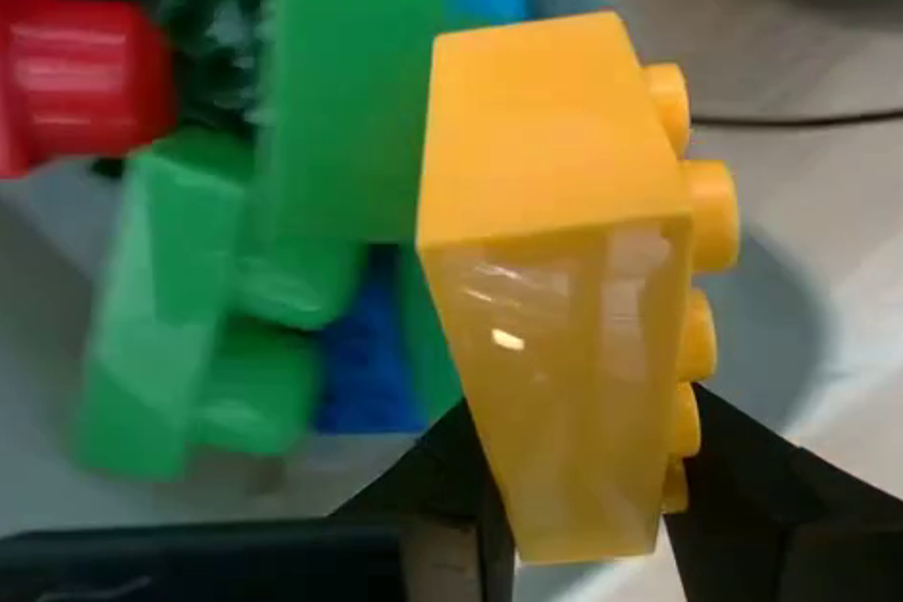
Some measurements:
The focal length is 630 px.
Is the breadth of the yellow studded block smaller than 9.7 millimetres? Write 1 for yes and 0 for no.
0
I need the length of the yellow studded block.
71 millimetres.
